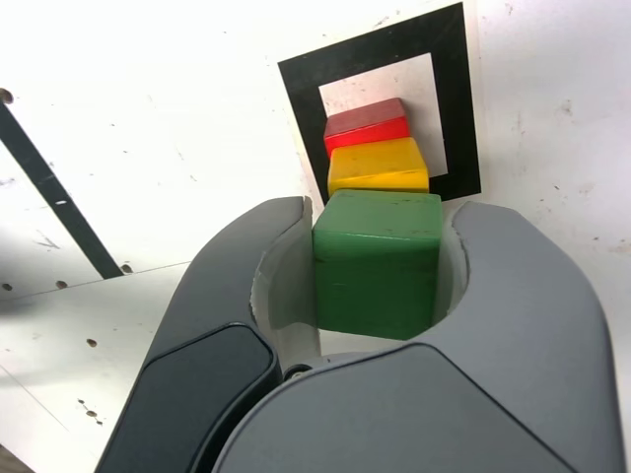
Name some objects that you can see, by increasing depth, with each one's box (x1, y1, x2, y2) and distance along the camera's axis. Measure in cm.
1. yellow block: [327, 138, 429, 196]; 15.8 cm
2. red block: [324, 99, 410, 159]; 18.4 cm

